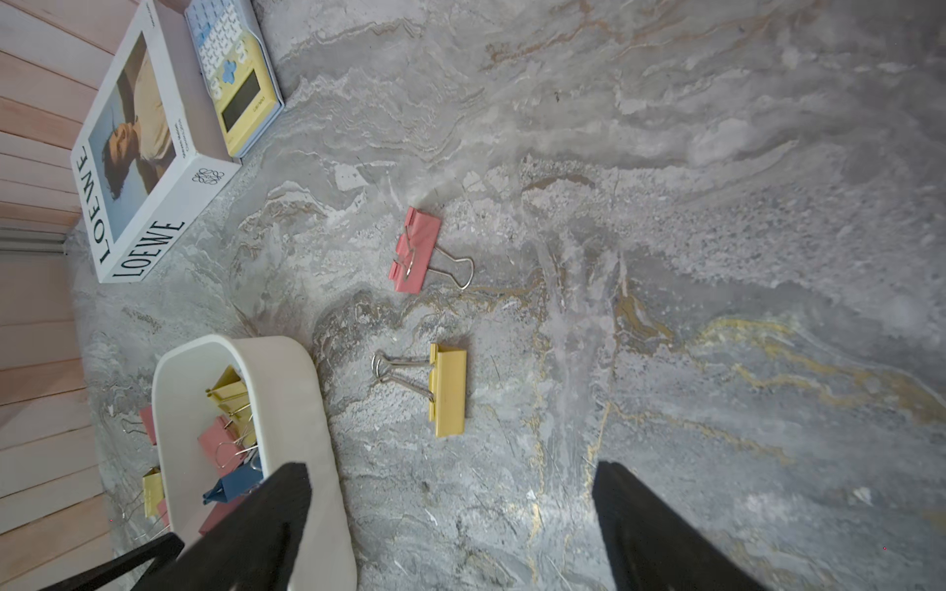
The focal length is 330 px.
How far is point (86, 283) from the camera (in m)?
0.555
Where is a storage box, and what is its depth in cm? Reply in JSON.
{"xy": [152, 163], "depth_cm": 33.5}
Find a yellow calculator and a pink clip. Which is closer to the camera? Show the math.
Yellow calculator: pixel (221, 21), depth ≈ 30.8 cm
Pink clip: pixel (422, 226), depth ≈ 21.5 cm
Depths: 21.5 < 30.8
Answer: pink clip
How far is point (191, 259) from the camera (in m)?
0.388
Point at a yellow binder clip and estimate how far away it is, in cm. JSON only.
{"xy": [445, 395], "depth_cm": 20.9}
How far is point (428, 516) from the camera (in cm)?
24.3
